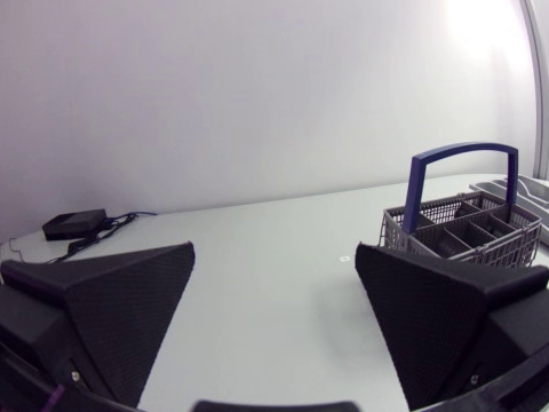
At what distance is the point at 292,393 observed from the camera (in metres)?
0.222

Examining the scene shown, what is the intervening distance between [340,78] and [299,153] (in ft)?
0.880

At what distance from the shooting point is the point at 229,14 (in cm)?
60.2

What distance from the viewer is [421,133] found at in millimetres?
777

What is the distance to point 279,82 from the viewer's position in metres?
0.691

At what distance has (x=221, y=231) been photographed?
631 mm

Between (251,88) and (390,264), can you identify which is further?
(251,88)

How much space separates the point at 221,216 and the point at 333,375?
0.557m

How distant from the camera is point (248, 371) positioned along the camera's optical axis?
0.838 feet

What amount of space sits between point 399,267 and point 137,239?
0.685 metres

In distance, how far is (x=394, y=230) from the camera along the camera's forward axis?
28.7 cm

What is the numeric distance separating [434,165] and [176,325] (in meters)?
0.940

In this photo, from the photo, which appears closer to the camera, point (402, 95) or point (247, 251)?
point (247, 251)

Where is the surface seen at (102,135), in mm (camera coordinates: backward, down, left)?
(-691, -220, 566)

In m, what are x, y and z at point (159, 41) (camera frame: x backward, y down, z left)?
(-0.611, -0.488, 0.350)

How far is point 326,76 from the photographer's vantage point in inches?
27.27

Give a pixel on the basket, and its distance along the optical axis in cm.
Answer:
(463, 229), 27.9 cm

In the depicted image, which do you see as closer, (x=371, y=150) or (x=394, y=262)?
(x=394, y=262)
